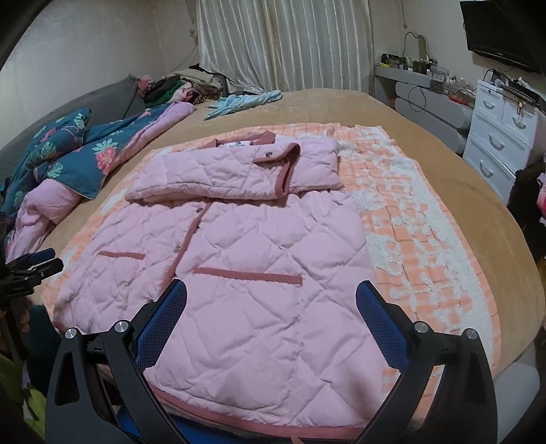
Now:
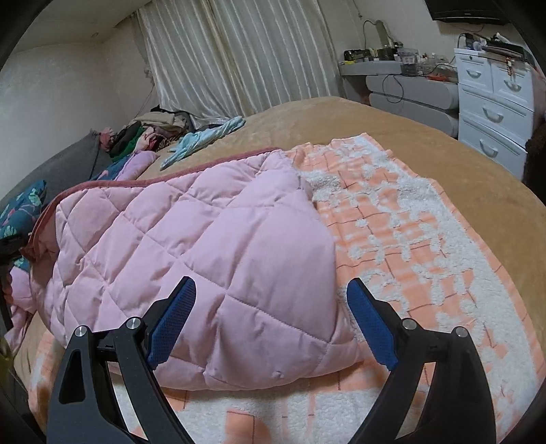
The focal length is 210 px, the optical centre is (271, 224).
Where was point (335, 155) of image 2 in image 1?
[356, 135]
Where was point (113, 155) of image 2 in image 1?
[148, 101]
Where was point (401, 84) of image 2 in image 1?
[425, 97]
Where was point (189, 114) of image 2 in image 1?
[225, 78]
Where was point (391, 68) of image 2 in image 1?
[421, 81]
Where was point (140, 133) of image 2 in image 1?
[178, 85]
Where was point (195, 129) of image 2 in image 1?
[229, 92]
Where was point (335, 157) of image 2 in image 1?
[356, 136]
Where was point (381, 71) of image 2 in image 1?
[411, 81]
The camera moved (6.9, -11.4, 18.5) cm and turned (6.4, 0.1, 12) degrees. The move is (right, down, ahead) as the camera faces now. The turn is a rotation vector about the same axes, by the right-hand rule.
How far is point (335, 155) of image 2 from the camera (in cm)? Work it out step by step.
Match in image 1: (356, 135)
Lens distortion: too large to triangulate
Estimated depth ≈ 42.9 cm
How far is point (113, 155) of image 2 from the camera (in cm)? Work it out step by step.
Match in image 1: (148, 101)
Lens distortion: too large to triangulate
Estimated depth ≈ 162.1 cm
